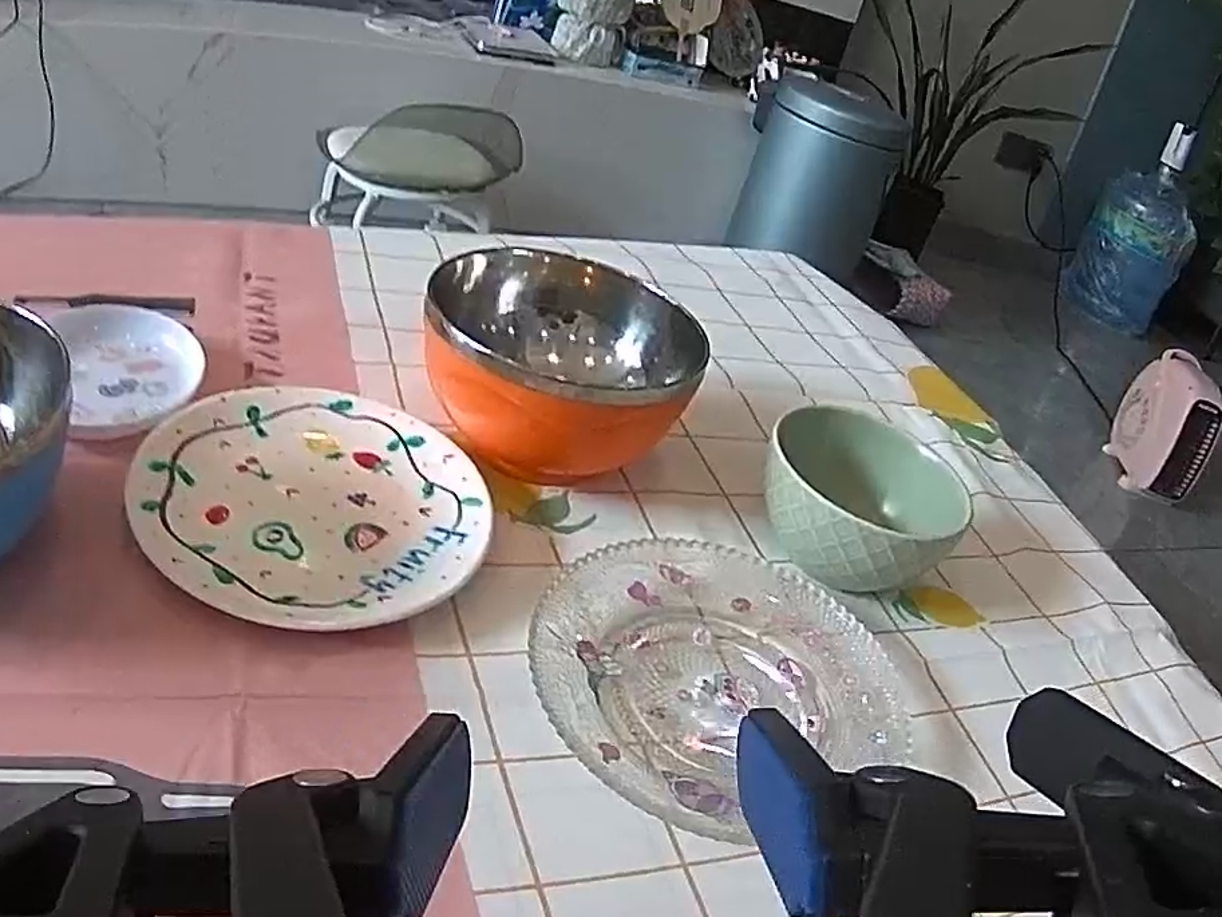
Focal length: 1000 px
1. In terms of width, is the steel bowl near x=549, y=408 smaller than 2 inches? Write 1 for yes and 0 for no.
0
2. In the photo, does the vine-painted plate near x=281, y=505 lie right or left of the steel bowl near x=549, y=408?
Left
